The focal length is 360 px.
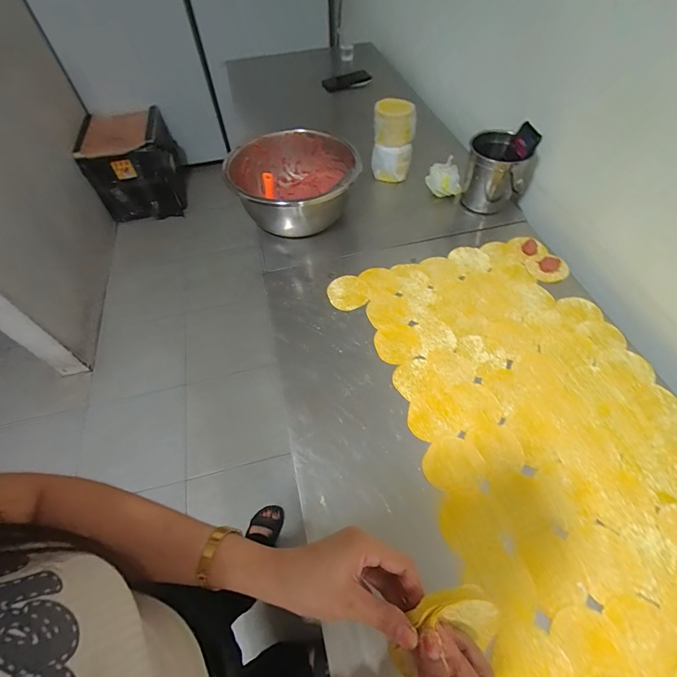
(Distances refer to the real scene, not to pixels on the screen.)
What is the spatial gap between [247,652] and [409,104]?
1465 mm

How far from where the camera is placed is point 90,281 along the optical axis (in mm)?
1780

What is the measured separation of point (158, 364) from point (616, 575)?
5.372ft

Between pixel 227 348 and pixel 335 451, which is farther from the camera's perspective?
pixel 227 348

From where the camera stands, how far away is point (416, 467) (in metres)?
0.52

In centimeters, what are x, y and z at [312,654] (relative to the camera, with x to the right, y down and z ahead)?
(-7.2, 86.0, 98.8)

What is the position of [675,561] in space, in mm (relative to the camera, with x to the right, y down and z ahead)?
(416, 276, 448)

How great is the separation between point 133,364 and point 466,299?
1473mm

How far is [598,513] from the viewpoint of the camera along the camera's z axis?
0.48 metres

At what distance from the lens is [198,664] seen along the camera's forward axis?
298 mm

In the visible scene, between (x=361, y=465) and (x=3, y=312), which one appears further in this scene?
(x=3, y=312)

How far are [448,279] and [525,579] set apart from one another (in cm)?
50.0

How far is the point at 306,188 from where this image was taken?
87.2cm

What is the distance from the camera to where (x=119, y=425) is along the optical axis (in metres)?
1.48

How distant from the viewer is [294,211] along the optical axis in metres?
0.76

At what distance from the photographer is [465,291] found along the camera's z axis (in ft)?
2.33

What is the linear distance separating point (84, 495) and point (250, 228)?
1.73m

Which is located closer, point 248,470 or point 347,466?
point 347,466

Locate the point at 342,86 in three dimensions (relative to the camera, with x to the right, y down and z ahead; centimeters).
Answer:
(1.3, -86.5, 124.2)

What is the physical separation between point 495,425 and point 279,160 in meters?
0.76

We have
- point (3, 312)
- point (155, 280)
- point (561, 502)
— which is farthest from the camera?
point (155, 280)

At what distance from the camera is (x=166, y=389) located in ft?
4.99

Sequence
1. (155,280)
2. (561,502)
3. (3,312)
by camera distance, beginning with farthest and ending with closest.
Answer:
(155,280), (3,312), (561,502)
